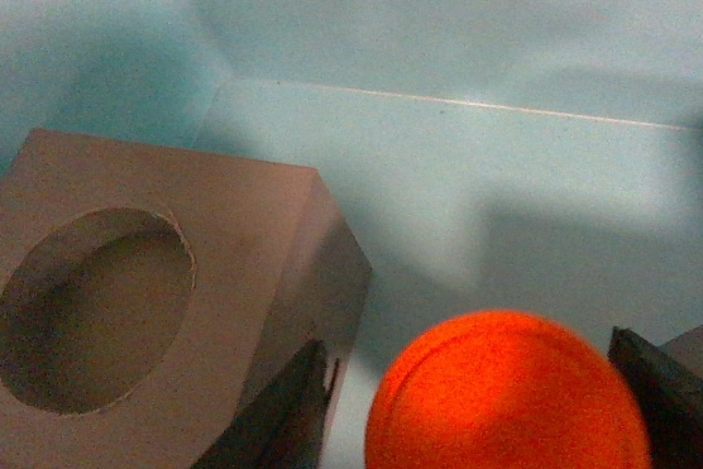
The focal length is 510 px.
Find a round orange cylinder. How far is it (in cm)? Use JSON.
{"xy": [508, 424], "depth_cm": 8.1}
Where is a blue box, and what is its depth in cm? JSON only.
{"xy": [443, 24], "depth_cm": 20.6}
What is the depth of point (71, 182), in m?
0.14
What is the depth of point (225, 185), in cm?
13.3
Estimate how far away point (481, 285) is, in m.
0.20
